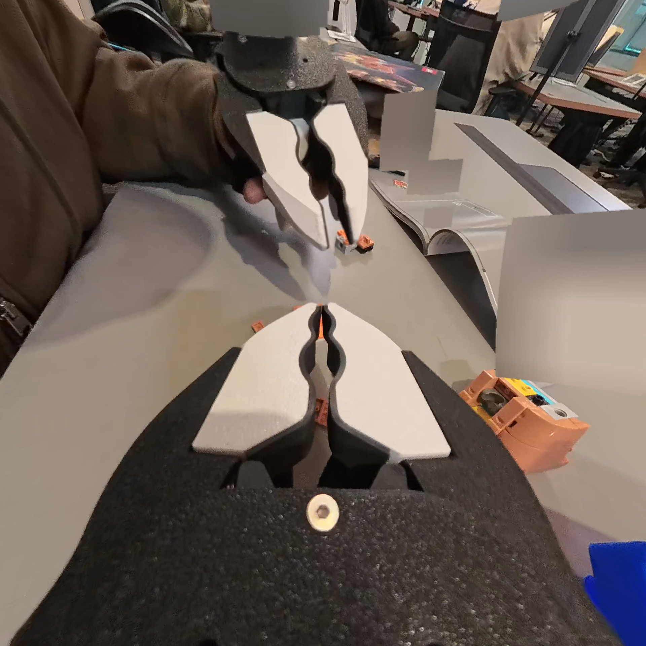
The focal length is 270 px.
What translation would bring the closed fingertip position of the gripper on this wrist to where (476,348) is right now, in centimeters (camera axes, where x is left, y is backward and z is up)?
(-12.9, -8.3, -2.9)

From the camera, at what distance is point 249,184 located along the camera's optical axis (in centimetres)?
18.7

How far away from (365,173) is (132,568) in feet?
0.645

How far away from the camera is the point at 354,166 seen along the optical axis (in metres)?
0.174

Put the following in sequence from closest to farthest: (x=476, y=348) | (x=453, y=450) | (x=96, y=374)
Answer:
(x=453, y=450), (x=96, y=374), (x=476, y=348)

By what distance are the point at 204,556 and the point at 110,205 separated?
0.330m

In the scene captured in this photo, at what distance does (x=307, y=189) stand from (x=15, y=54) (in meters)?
0.228

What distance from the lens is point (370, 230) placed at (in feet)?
1.008

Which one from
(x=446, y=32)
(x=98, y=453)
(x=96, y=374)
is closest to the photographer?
(x=98, y=453)

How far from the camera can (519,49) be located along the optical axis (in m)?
1.595

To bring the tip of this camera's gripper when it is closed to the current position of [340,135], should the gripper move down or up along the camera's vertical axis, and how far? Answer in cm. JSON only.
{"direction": "up", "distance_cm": 11.3}

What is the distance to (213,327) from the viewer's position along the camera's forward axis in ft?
0.662

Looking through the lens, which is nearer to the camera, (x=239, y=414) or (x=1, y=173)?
(x=239, y=414)

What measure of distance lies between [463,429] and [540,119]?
18.166 feet

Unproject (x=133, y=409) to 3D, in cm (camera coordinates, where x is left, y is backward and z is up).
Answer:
(11.2, -16.0, -5.1)

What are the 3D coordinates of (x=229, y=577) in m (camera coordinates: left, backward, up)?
(0.015, -0.042, -0.040)

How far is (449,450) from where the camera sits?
0.065 metres

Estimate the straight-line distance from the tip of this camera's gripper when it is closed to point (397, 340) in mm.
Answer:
99

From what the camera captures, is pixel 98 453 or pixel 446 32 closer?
pixel 98 453

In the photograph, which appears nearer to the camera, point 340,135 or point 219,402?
point 219,402

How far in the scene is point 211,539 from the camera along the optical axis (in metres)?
0.046

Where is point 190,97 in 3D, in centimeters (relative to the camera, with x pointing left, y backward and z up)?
(12.1, -24.9, 20.7)

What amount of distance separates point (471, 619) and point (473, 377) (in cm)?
19.5

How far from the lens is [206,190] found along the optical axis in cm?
31.0

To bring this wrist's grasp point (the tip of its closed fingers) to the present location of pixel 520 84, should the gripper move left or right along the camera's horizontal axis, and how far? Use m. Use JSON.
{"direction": "right", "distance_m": 1.257}

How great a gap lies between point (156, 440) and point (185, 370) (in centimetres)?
12.4

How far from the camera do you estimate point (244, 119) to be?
16.4cm
